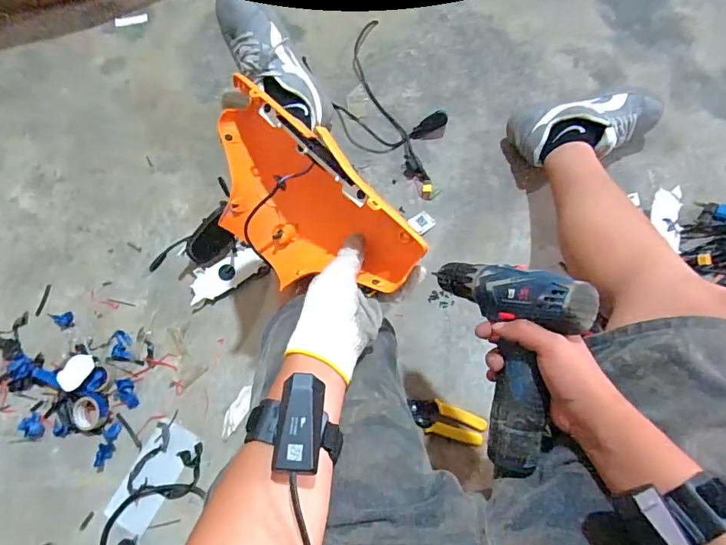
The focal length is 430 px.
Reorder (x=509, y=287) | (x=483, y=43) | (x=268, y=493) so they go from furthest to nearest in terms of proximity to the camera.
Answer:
(x=483, y=43)
(x=509, y=287)
(x=268, y=493)

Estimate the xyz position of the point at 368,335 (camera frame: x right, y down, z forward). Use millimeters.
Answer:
(6, 64, 441)

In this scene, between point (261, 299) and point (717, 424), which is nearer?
point (717, 424)

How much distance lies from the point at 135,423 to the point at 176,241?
1.034 feet

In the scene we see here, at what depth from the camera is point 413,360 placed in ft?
2.403

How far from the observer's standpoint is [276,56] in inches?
28.58

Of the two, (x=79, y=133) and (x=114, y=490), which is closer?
(x=114, y=490)

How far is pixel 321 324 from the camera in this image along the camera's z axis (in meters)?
0.429

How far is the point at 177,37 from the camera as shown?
88.7 cm

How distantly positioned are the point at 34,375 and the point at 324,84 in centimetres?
75.1

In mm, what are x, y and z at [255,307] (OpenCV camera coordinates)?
(-184, 61, 741)

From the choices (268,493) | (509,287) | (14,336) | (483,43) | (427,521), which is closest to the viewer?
(268,493)

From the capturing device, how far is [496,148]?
0.833m

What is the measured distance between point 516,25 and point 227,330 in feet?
2.738

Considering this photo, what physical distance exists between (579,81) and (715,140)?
0.270m

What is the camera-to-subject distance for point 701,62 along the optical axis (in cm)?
86.2

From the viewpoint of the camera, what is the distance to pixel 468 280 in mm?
480

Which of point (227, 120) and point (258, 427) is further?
point (227, 120)

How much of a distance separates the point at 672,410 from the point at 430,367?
0.375 meters

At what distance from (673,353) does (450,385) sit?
0.358 metres

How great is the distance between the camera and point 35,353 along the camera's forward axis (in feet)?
2.414

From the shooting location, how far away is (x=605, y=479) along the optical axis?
365 millimetres

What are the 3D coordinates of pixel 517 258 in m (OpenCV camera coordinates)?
(0.271, -0.025, 0.762)
